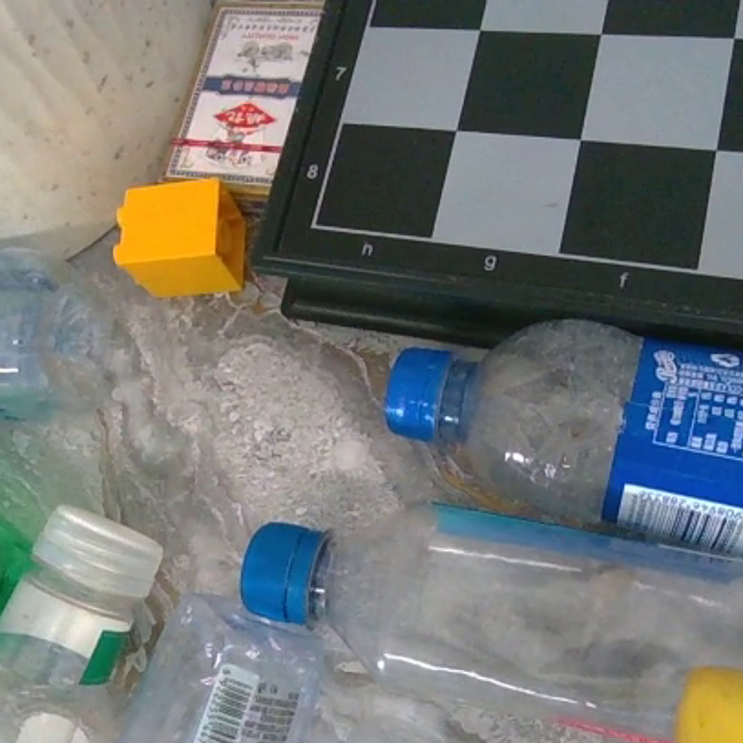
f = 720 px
<question>Which side of the blue-labelled bottle @ column 513, row 616, right or left as the camera sees it, would you poke so that it slides farther from the yellow cube @ column 181, row 245? Format: JSON</question>
<answer>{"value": "left"}</answer>
<question>To carry the yellow cube @ column 181, row 245 over to the blue-labelled bottle @ column 513, row 616, should the arm head toward the left side of the frame? Format: JSON</question>
<answer>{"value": "no"}</answer>
